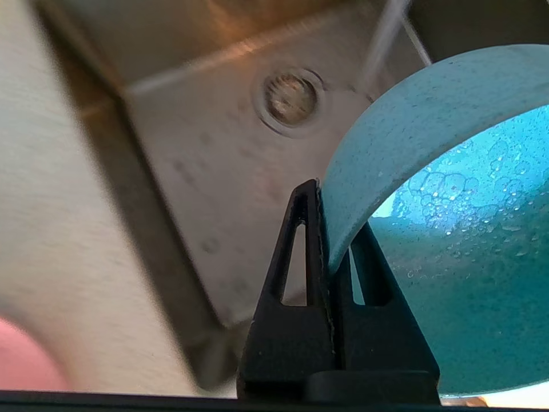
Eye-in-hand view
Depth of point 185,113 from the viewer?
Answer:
Around 55.6 cm.
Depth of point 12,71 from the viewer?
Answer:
Around 32.3 cm.
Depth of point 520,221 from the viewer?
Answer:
Around 18.2 cm.
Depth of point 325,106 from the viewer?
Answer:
Around 58.0 cm.
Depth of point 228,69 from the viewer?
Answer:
Around 57.1 cm.
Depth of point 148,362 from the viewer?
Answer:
Around 30.2 cm.
